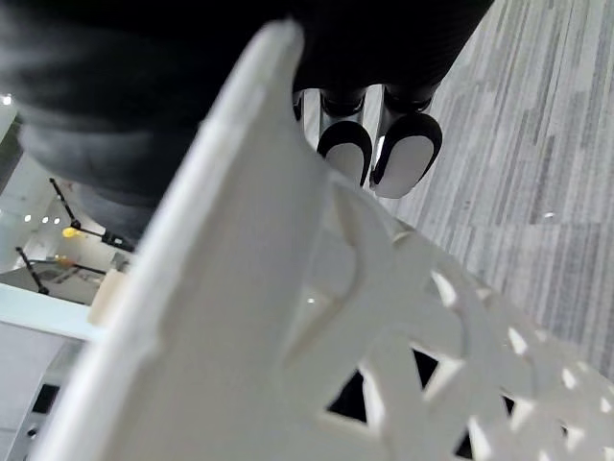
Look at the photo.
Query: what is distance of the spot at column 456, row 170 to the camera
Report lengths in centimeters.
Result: 76.3 centimeters
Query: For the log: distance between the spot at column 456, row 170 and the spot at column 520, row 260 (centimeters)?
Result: 31.3 centimeters
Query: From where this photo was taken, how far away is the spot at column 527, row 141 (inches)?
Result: 24.4 inches
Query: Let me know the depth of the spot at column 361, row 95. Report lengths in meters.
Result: 0.088 meters
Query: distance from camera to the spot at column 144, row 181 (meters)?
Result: 0.056 meters
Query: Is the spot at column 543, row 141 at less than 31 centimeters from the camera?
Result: nope
